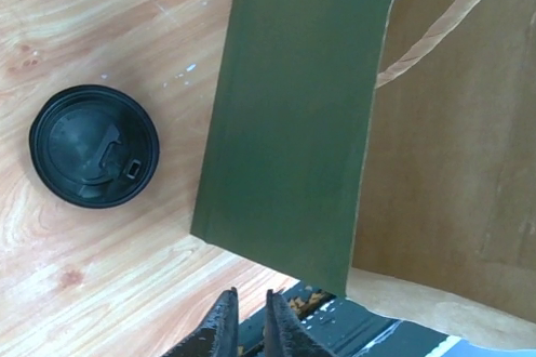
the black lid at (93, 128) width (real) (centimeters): 9.1
